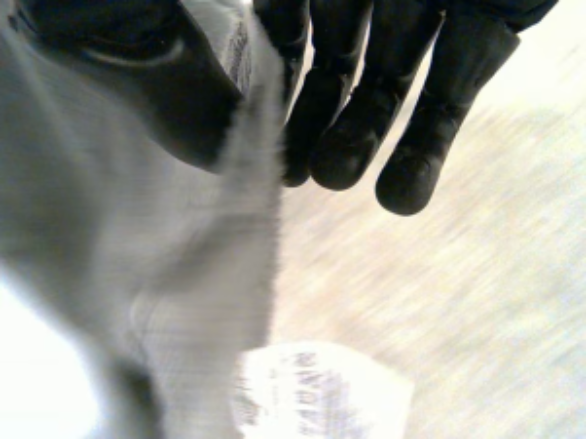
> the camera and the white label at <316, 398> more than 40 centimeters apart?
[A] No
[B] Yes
B
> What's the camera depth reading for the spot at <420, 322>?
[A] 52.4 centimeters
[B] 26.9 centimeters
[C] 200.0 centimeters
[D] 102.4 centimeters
A
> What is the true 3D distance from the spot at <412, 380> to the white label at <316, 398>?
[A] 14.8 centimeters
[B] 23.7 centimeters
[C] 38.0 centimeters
A
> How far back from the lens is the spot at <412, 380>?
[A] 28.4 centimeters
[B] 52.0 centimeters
B
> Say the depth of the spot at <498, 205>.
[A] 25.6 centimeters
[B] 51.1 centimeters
B
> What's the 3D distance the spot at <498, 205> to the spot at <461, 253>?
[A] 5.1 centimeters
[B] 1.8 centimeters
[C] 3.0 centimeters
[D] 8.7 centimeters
D
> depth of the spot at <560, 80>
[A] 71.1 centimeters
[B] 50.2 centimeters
B
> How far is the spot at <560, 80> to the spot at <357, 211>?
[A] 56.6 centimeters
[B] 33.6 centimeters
B
